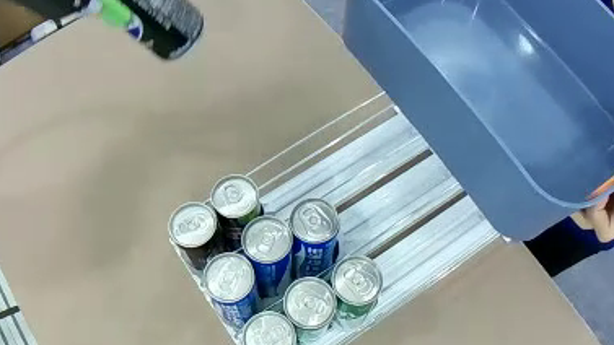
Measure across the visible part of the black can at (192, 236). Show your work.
True size ≈ 5.2 cm
Edges: (179, 249), (215, 215)
Apparent size = √((215 − 179)² + (249 − 215)²) = 50 px
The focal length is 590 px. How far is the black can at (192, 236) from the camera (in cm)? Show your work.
Distance = focal length × true size ÷ apparent size = 590 × 5.2 ÷ 50 = 61.4 cm
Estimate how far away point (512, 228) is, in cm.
46.5
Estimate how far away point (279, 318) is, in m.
0.564
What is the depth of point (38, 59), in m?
0.867
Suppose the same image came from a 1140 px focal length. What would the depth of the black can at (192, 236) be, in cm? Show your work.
Distance = focal length × true size ÷ apparent size = 1140 × 5.2 ÷ 50 = 118.6 cm
